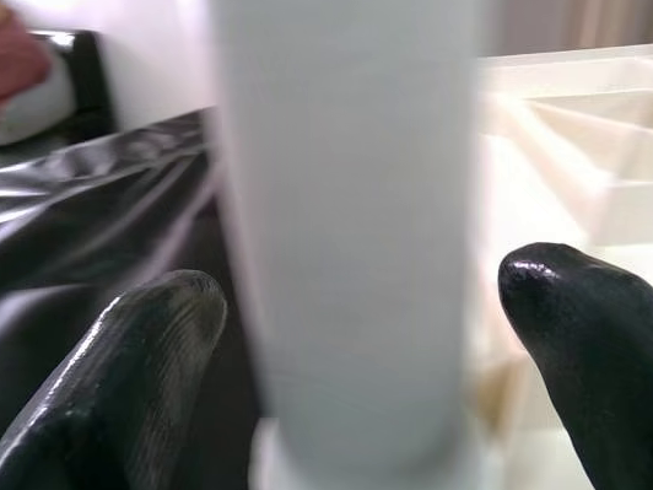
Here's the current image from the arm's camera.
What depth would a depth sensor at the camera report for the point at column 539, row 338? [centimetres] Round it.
Maybe 9 centimetres.
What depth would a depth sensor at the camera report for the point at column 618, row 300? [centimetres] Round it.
Maybe 7 centimetres.
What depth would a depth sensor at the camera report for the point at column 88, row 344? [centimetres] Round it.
Maybe 7 centimetres.
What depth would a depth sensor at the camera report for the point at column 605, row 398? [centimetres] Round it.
Maybe 7 centimetres.
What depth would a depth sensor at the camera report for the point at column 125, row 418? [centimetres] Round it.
Maybe 6 centimetres.
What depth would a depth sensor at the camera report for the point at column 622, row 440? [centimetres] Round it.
Maybe 7 centimetres.
